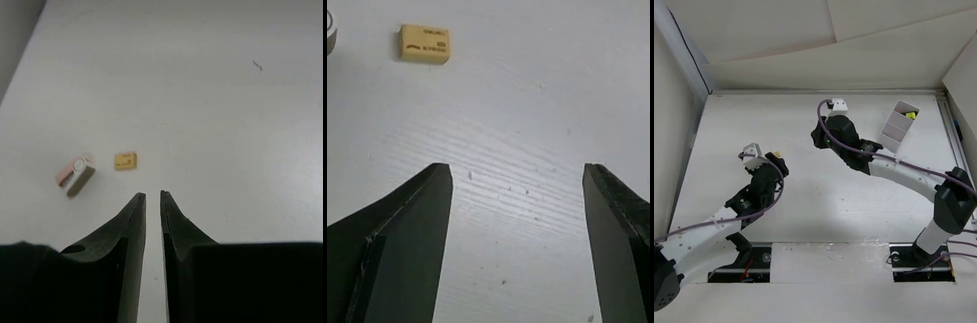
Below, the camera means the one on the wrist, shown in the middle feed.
1. Ranking the eraser @ (425,42) and the table @ (621,16) by distance from the camera, which comes out farther? Return JSON.
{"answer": "table"}
2. open gripper how much for the eraser @ (425,42), in centimetres? Return JSON.
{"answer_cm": 3.4}
